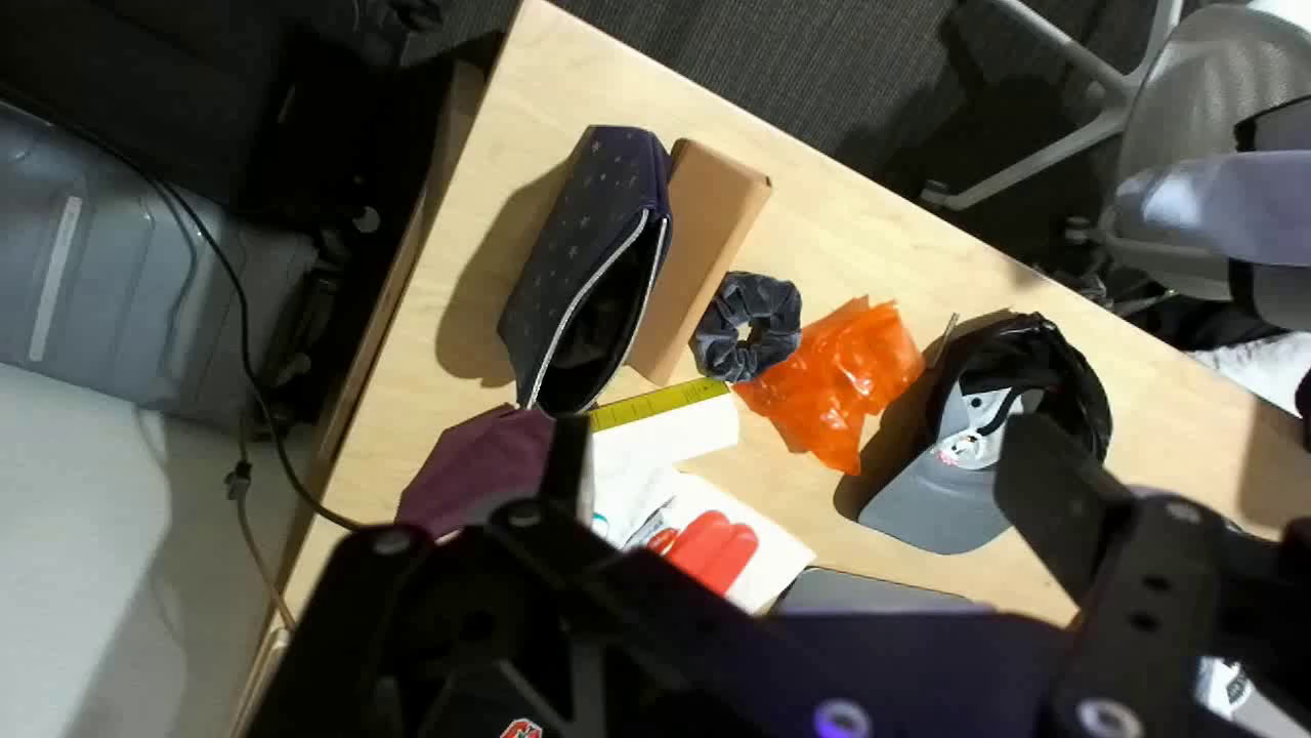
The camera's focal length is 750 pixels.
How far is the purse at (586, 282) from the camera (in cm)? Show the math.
Real size ≈ 19.0 cm
Opposite edges: (531, 408), (652, 132)
Size in pixels = √((652 − 531)² + (408 − 132)²) = 301 px
Distance = focal length × real size ÷ size in pixels = 750 × 19.0 ÷ 301 = 47.3 cm
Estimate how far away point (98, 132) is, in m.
0.91
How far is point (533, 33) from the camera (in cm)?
46.7
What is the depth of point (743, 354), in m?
0.59
